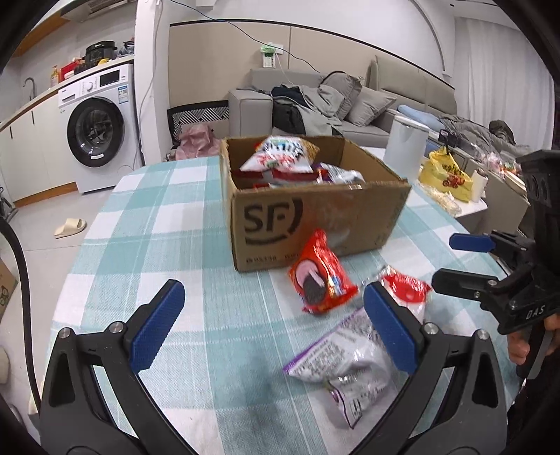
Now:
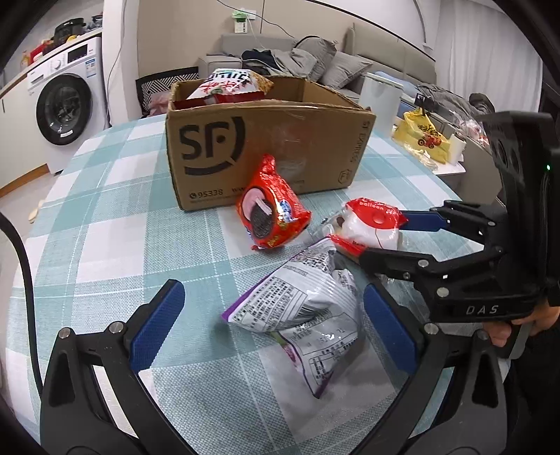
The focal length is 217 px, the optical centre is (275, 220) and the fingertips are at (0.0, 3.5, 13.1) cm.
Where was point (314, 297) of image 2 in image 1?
[360, 358]
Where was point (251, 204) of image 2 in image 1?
[304, 274]
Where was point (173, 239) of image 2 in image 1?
[230, 299]
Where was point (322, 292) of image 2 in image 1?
[366, 354]
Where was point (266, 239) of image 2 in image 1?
[317, 305]
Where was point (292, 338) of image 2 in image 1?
[338, 386]
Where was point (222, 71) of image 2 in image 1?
[276, 141]
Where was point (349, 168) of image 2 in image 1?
[385, 232]
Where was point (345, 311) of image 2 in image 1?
[381, 367]
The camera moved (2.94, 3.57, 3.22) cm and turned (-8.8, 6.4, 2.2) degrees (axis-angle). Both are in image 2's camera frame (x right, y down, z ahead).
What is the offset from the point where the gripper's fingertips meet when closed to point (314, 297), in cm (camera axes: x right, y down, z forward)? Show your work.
Same point in image 1: (360, 358)
Lens distortion: too large to triangulate
Depth by eye ≈ 12.4 cm
Right of the camera ≈ 2.4 cm
Down from the camera ≈ 4.7 cm
From the fingertips = (right, down, depth) - fingertips = (2.4, 4.7, 12.4) - (0.0, 3.5, 13.1) = (2.4, 1.2, -0.7) cm
Between the fingers? maybe
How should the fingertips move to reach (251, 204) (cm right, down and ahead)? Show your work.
Same point in image 1: (304, 274)
Lens distortion: small
With the camera's turn undone = (304, 274) rotated by (8.8, -6.4, -2.2) degrees = (280, 239)
Parallax in y = 239 - 204 = 35 px
Pixels from centre = 239 - 220 = 19 px
Depth = (focal length * move down - pixels from centre * move ahead) / parallax = (217 * 3.57 - 19 * 3.22) / 35 = (774.69 - 61.18) / 35 = 713.51 / 35 = 20.4 cm
Right of the camera = (x - centre x) * depth / focal length = (251 - 275) * 20.4 / 217 = -2.3 cm
Down from the camera = (y - centre y) * depth / focal length = (204 - 220) * 20.4 / 217 = -1.5 cm
From the fingertips = (right, down, depth) - fingertips = (-2.3, -1.5, 20.4) - (0.0, 3.5, 13.1) = (-2.3, -5.0, 7.3) cm
Between the fingers? no
